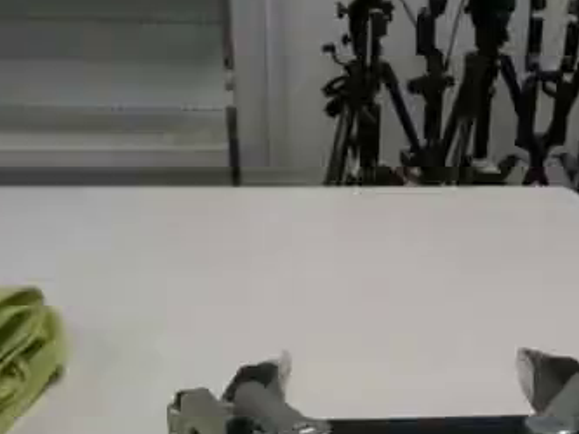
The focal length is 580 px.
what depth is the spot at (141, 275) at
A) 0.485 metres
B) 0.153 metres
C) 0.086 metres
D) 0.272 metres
A
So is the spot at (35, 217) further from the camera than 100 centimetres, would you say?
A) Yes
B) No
B
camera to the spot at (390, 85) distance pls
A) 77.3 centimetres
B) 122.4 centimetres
B
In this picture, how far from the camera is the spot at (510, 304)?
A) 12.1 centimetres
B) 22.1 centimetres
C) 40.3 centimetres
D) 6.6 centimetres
C
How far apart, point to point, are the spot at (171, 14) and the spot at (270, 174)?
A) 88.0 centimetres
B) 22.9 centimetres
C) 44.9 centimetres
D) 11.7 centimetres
C
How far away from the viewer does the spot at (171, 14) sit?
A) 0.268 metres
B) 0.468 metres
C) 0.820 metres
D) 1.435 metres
D
